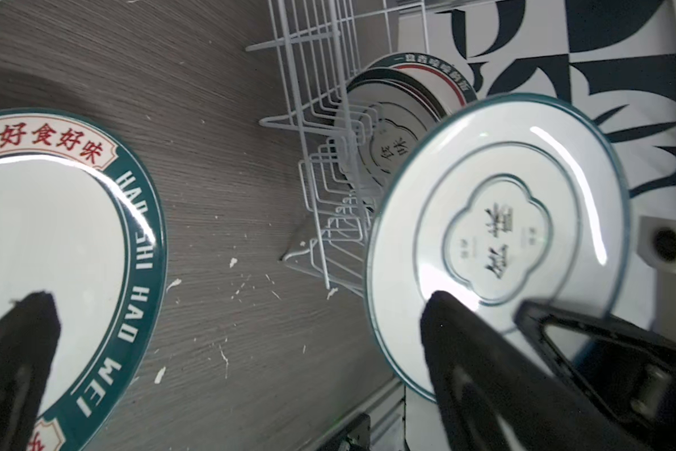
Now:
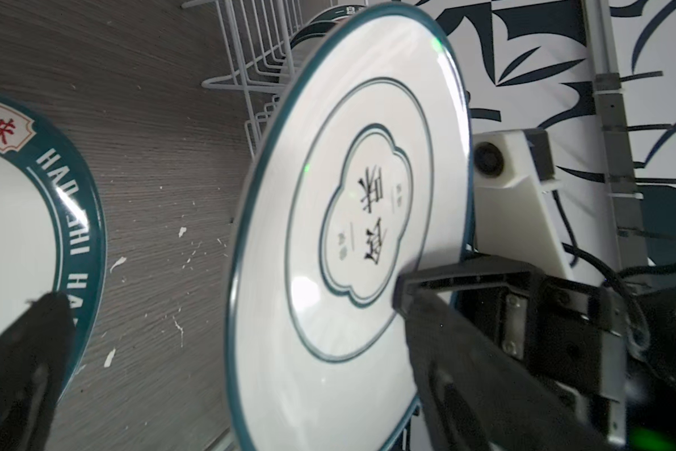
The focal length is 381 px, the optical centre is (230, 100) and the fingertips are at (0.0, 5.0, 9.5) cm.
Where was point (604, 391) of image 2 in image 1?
out of view
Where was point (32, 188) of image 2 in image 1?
[110, 205]
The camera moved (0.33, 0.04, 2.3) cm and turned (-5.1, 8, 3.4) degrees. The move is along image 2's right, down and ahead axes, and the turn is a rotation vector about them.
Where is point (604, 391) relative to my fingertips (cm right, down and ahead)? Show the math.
Same point in image 1: out of view, so can't triangulate
Estimated depth ≈ 17.7 cm
Right of the camera ≈ 17.4 cm
Down from the camera ≈ 12.7 cm
From the fingertips = (right, down, depth) - fingertips = (17.4, 12.7, 17.7) - (0.0, 5.0, 9.5) = (17.4, 7.7, 8.2) cm
If I closed now, would that point be between the fingertips? no
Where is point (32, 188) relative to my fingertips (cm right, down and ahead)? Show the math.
Same point in image 1: (110, 205)
Lens distortion: small
Corrected for the turn = (110, 205) rotated by (5.1, -8, -3.4) degrees = (58, 183)
Shift in x = 58 - 32 = 26 px
Pixels from centre = 58 - 230 = -172 px
Depth = (focal length × move right - pixels from centre × move ahead) / shift = (381 × 0.33 - (-172) × 2.3) / 26 = (125.73 - (-395.6)) / 26 = 521.33 / 26 = 20.1 cm
Right of the camera ≈ -10.5 cm
Down from the camera ≈ 4.4 cm
From the fingertips = (right, down, depth) - fingertips = (-10.5, 4.4, 20.1) - (0.0, 5.0, 9.5) = (-10.5, -0.6, 10.6) cm
If I closed now, would that point be between the fingertips? no
